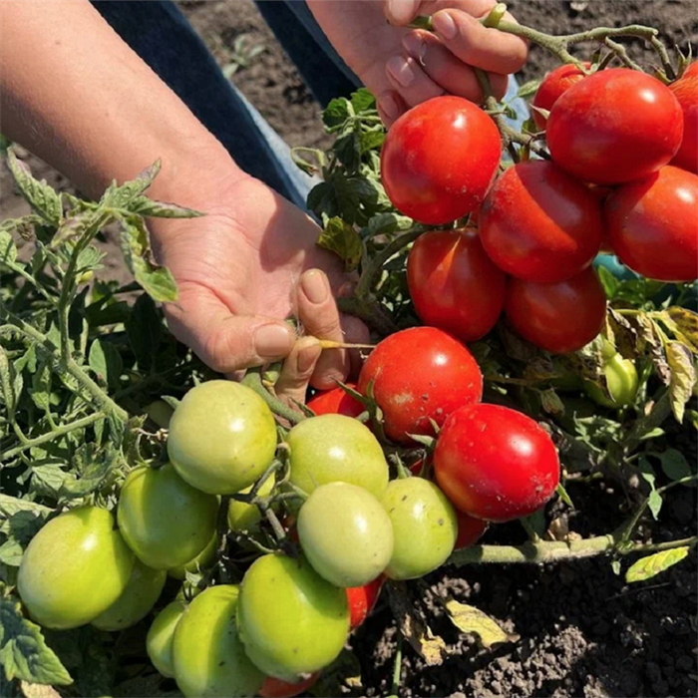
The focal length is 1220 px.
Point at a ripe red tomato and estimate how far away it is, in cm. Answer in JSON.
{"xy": [615, 127], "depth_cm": 59.6}
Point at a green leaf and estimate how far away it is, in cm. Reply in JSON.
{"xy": [36, 191], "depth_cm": 61.0}
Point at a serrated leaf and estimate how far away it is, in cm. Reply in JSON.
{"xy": [478, 624], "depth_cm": 70.8}
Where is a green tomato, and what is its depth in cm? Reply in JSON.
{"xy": [290, 617], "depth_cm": 56.9}
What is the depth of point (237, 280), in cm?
77.0
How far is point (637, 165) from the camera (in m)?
0.61
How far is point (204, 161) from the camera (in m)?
0.82
